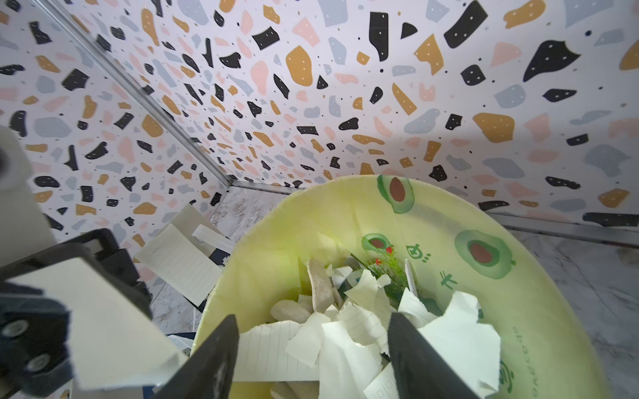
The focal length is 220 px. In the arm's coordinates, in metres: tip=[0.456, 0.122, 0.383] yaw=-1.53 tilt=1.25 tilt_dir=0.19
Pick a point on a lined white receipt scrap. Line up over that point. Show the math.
Lined white receipt scrap: pixel (263, 362)
Where the gripper would land: (382, 375)
Gap right in the image ≈ -0.106 m
Gap up in the image ≈ 0.010 m
Image right, in the arm's axes = (cos(yaw), sin(yaw)) = (cos(-1.53), sin(-1.53)) = (0.041, -0.999)
Image up, in the arm's axes = (-sin(yaw), cos(yaw)) = (0.999, 0.041)
Move = gap right * image right + gap up * image up = -0.106 * (0.041, -0.999) + 0.010 * (0.999, 0.041) = (0.006, 0.106) m
New position = tip + move = (0.456, 0.122) + (0.006, 0.106) = (0.462, 0.228) m
Length of the move = sqrt(0.006^2 + 0.106^2) = 0.106 m
Lined up before moving (within 0.02 m)? 0.106 >= 0.02, so no
